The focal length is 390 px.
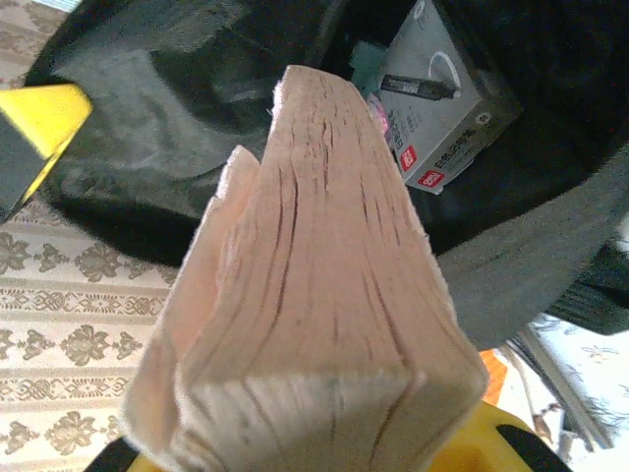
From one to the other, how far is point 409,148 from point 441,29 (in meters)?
0.087

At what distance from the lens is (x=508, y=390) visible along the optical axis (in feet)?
0.820

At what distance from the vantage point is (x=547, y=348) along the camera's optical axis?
0.787ft

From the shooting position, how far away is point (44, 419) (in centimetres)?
61.2

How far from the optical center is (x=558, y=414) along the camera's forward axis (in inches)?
8.59

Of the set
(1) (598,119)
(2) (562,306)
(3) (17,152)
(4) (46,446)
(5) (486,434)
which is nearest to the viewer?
(5) (486,434)

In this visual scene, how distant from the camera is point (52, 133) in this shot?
0.189 meters

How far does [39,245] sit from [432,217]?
643 millimetres

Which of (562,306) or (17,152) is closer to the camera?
(17,152)

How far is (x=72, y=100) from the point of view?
0.200 m

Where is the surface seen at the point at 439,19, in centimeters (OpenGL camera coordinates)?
(8.9, 15.8, -27.7)

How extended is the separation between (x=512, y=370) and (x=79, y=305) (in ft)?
2.199

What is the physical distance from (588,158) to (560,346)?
11.3 cm

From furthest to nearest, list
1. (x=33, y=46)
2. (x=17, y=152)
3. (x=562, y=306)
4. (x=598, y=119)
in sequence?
(x=33, y=46), (x=562, y=306), (x=598, y=119), (x=17, y=152)

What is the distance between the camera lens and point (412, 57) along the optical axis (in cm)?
30.4

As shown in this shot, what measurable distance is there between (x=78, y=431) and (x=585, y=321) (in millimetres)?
742

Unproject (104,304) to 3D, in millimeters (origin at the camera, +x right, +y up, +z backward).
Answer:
(-373, -120, -667)

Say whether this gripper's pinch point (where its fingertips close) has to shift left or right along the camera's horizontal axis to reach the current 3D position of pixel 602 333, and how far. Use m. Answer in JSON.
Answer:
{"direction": "right", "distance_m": 0.160}

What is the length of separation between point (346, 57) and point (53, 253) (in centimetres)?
58.7

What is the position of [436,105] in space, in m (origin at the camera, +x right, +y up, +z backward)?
(0.087, 0.095, -0.278)

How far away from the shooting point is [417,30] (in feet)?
0.984

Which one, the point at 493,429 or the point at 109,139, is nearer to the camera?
the point at 493,429

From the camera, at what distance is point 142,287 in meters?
0.697

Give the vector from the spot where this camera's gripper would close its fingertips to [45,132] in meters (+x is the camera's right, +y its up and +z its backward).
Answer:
(-0.135, 0.087, -0.093)

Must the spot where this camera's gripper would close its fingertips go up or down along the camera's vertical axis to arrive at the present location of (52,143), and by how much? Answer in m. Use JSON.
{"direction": "up", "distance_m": 0.082}

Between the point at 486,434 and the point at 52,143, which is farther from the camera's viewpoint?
the point at 52,143

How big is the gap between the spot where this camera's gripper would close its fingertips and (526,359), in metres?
0.203
